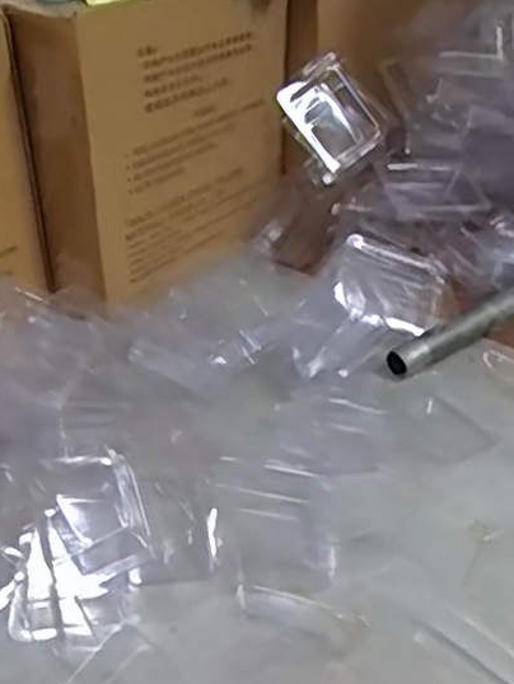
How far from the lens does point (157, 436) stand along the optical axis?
569mm

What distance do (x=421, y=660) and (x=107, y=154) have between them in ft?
1.462

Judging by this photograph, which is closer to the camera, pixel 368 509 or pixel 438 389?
pixel 368 509

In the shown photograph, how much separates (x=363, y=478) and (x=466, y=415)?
11.9 cm

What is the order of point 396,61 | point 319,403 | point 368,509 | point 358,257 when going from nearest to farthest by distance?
point 368,509
point 319,403
point 358,257
point 396,61

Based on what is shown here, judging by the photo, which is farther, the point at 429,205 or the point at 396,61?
the point at 396,61

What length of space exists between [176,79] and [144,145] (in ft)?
0.215

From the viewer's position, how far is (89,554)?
0.460m

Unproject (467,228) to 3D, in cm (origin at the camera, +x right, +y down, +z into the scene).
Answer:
(19.8, -10.9, 78.7)

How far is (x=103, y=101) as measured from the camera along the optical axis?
63.8 cm

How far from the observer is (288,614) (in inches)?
18.24

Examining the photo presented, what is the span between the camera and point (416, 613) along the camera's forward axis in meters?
0.464

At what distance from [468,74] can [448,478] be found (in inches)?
16.20

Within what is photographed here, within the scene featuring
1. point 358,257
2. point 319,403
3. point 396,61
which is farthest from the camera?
point 396,61

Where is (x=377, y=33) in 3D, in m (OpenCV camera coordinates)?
(0.127, -0.331, 0.874)

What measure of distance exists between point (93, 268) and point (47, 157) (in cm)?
10.4

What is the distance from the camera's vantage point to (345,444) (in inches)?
23.12

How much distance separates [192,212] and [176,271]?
60 mm

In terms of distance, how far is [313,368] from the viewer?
638mm

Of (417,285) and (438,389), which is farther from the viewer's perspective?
(417,285)

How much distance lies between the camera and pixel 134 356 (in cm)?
61.0

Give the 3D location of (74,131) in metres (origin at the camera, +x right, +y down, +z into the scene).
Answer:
(-0.153, -0.176, 0.658)

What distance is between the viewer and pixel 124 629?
0.449 m
